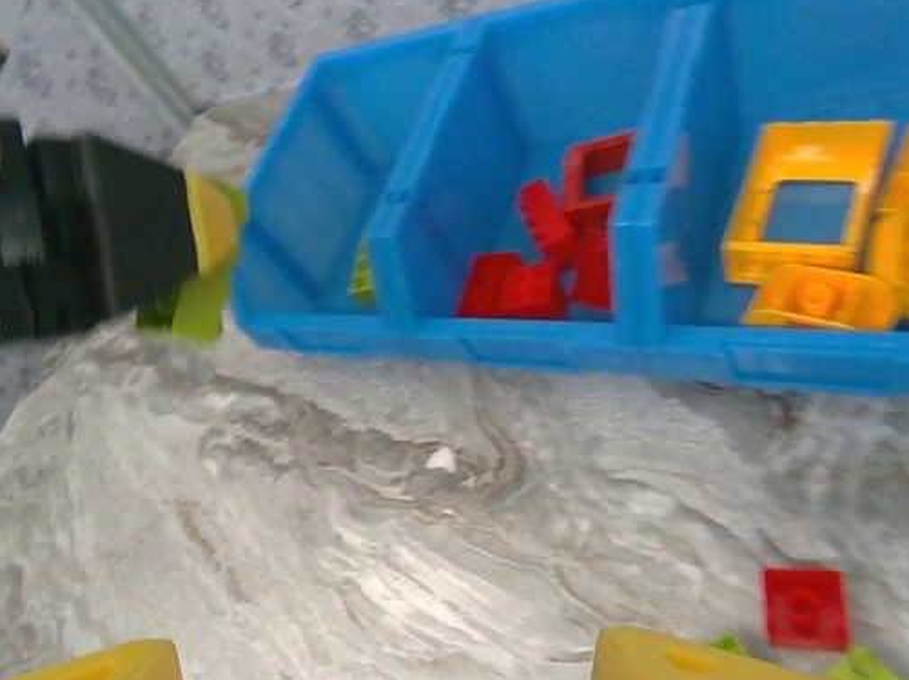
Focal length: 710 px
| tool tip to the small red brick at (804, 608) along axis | 169 millimetres. |
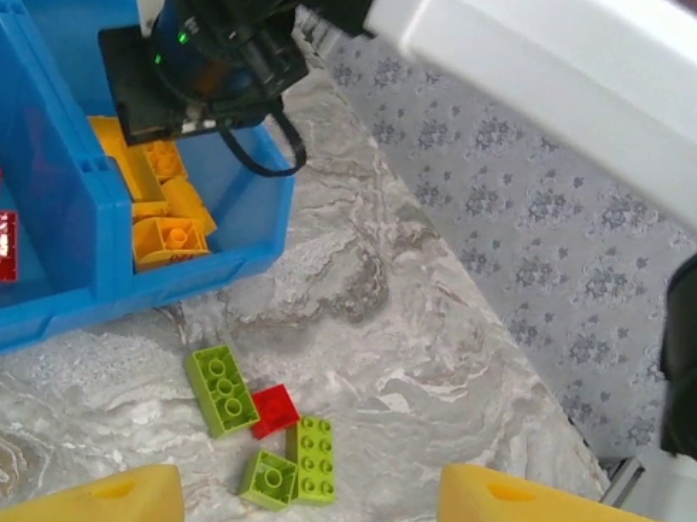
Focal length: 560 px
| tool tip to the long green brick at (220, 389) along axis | 276 millimetres. |
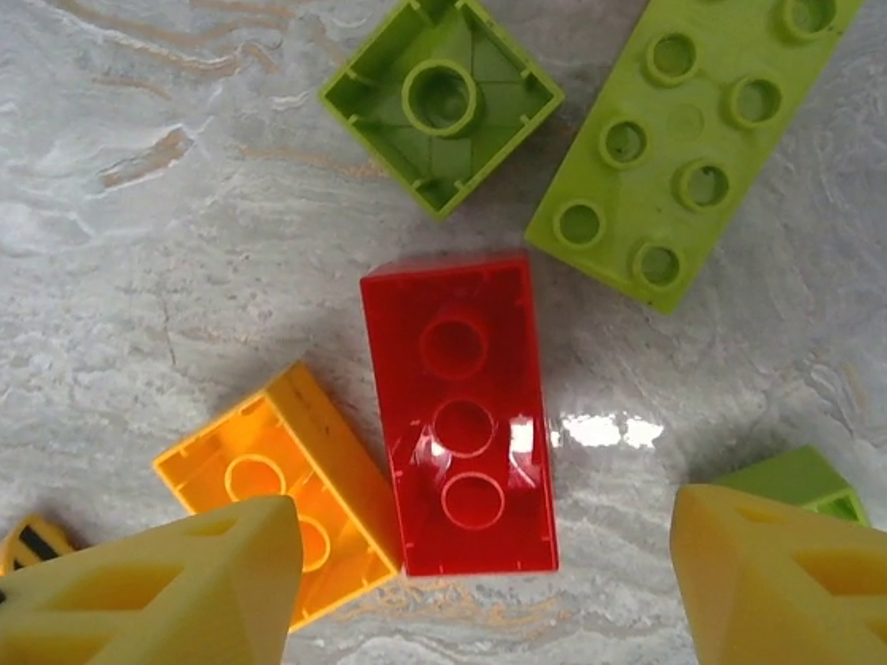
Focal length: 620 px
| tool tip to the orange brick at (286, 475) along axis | 29 millimetres. |
